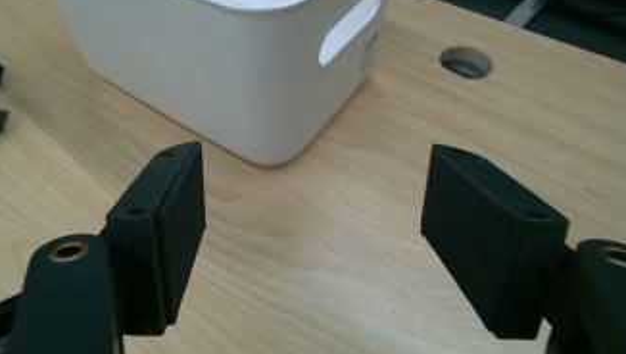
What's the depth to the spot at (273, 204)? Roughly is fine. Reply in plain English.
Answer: Roughly 310 mm from the viewpoint.
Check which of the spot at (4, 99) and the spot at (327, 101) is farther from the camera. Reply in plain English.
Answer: Farther: the spot at (4, 99)
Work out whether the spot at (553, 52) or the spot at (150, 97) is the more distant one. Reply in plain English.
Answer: Farther: the spot at (553, 52)
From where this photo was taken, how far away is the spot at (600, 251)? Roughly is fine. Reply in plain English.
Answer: Looks like 70 mm.
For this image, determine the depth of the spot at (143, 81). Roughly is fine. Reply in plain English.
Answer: The depth is 321 mm.
